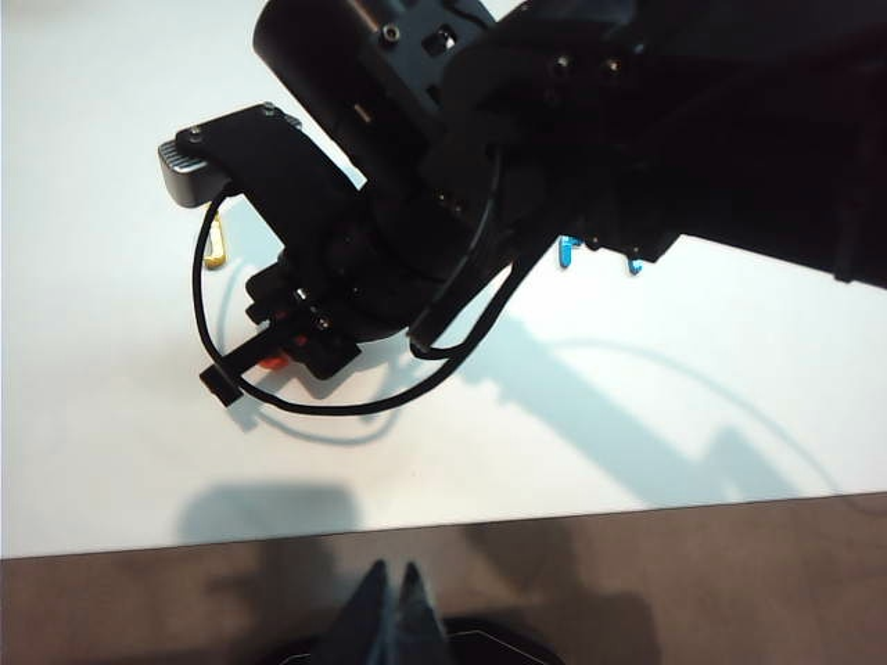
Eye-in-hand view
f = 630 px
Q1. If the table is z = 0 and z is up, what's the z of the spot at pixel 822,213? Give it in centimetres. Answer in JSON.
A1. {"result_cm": 28.5}

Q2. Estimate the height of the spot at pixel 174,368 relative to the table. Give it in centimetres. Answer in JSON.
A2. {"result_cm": 0.0}

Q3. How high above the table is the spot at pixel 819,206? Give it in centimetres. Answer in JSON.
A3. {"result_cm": 28.5}

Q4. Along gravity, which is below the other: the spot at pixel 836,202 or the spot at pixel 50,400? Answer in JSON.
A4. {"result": "spot at pixel 50,400"}

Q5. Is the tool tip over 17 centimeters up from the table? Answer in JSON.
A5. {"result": true}

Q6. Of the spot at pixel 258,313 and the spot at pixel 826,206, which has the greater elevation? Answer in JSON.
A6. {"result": "spot at pixel 826,206"}

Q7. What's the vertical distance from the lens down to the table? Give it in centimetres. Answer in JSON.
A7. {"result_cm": 37.9}

